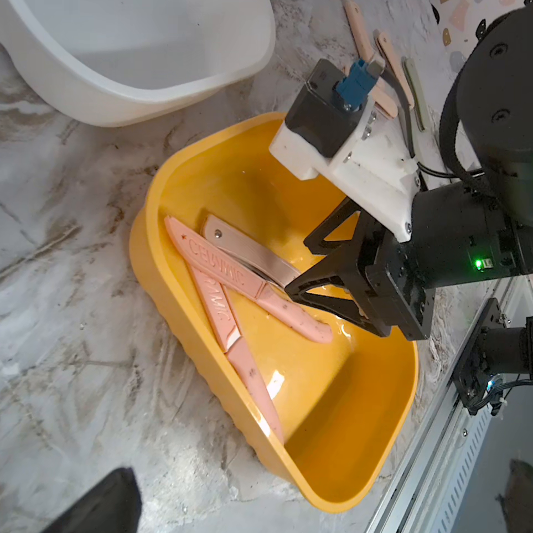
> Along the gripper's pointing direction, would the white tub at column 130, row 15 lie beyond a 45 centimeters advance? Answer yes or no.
no
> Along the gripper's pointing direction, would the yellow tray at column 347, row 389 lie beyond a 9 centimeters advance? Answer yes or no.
yes
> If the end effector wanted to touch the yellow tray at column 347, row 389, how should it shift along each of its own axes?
0.024 meters right / 0.151 meters down / 0.193 meters forward
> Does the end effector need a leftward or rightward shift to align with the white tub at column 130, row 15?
left
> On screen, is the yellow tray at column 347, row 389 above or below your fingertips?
above
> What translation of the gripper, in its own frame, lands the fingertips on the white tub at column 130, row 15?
0.129 meters left / 0.119 meters up / 0.236 meters forward
